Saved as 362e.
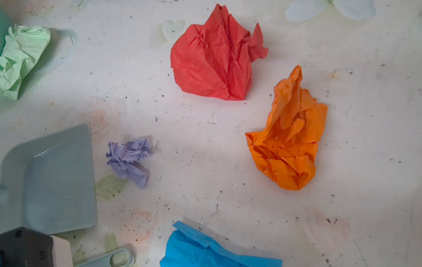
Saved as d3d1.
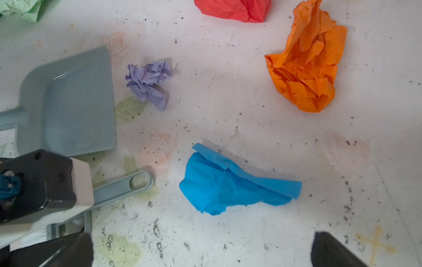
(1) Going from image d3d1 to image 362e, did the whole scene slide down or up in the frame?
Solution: down
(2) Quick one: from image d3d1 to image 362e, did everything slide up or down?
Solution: down
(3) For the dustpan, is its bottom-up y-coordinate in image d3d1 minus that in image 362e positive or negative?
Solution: positive
